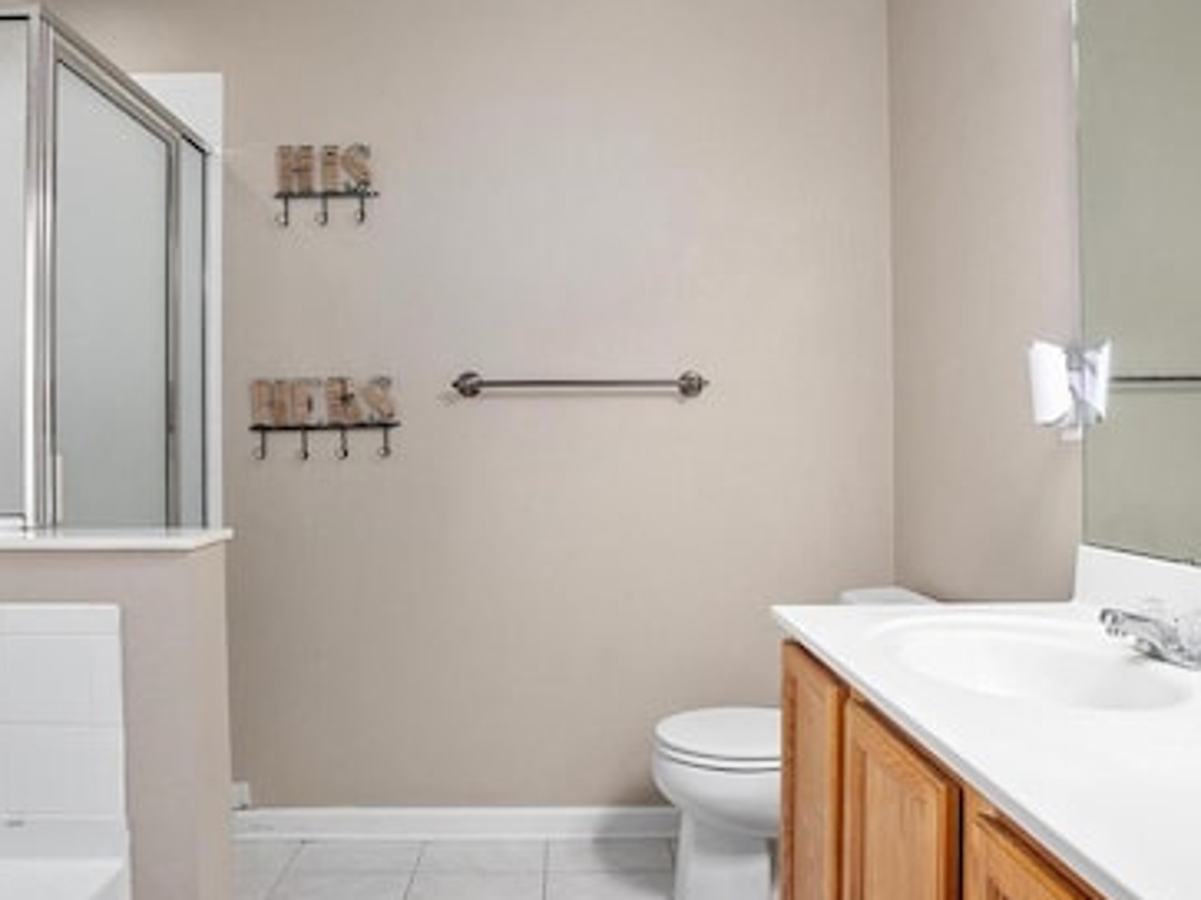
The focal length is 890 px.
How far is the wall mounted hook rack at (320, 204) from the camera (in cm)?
256.8
